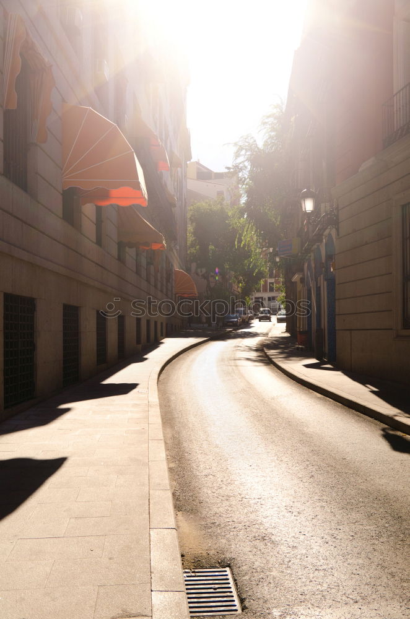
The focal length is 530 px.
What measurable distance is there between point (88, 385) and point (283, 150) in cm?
2290

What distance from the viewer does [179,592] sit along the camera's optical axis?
2.87m

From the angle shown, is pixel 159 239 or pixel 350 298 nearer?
pixel 350 298

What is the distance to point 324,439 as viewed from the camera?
7051 mm

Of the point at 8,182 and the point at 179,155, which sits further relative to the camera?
the point at 179,155

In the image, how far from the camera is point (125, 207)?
17.8 m

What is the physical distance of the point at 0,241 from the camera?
7551 mm

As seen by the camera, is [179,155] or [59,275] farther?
[179,155]

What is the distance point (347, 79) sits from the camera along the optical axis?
14.7 m

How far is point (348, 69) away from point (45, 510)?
14.4 metres

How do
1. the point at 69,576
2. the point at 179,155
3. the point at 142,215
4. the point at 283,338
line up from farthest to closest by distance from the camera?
the point at 179,155
the point at 283,338
the point at 142,215
the point at 69,576

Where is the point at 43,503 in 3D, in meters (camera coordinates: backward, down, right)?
(-4.18, 1.52, -1.26)

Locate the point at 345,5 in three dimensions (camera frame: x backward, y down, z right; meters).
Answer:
(-14.49, -8.25, 3.82)

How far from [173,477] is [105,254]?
36.6ft

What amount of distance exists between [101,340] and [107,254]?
260 cm

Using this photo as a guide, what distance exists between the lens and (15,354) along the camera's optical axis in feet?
27.9

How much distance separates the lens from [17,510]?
13.2 feet

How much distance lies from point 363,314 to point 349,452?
7.61 m

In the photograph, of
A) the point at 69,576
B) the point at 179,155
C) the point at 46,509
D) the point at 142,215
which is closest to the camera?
the point at 69,576

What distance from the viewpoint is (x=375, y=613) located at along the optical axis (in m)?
2.85

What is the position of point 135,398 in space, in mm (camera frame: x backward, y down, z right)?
(-9969, 1668, -1299)

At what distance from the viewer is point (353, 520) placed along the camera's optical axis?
415 cm

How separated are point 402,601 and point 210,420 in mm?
5740
